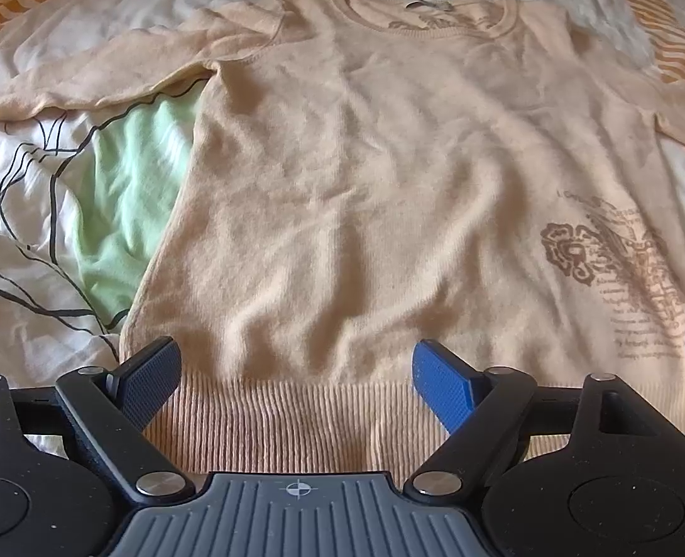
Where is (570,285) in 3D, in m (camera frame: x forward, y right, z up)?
(0.256, 0.136, -0.006)

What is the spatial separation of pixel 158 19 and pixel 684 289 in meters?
0.531

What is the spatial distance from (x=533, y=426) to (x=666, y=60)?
1.845 ft

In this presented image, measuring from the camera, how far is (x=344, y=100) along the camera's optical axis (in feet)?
1.094

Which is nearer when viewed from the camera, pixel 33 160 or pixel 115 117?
pixel 33 160

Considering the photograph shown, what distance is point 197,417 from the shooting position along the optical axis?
0.208 m

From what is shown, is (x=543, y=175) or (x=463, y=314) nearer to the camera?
(x=463, y=314)

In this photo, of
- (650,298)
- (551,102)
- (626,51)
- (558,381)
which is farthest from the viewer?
(626,51)

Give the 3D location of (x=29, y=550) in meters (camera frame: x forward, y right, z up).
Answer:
(0.042, -0.038, -0.036)

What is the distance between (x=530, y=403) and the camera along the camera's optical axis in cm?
9.3

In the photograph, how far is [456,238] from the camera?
0.262m

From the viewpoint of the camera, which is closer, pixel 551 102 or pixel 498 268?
pixel 498 268

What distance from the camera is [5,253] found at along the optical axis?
22.2 cm

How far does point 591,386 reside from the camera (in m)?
0.093

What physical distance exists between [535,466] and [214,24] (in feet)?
1.410

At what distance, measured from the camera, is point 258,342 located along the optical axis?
9.09 inches

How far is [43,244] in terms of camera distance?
0.261 meters

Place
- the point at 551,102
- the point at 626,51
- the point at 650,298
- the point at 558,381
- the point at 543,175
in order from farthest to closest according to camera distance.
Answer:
1. the point at 626,51
2. the point at 551,102
3. the point at 543,175
4. the point at 650,298
5. the point at 558,381

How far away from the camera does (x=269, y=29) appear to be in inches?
14.94

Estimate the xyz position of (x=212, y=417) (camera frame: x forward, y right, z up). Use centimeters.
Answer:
(20.9, -6.0, -6.7)

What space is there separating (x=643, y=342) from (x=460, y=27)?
31.7 cm

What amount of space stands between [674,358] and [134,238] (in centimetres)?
33.7

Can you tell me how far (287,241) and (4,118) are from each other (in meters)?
0.290
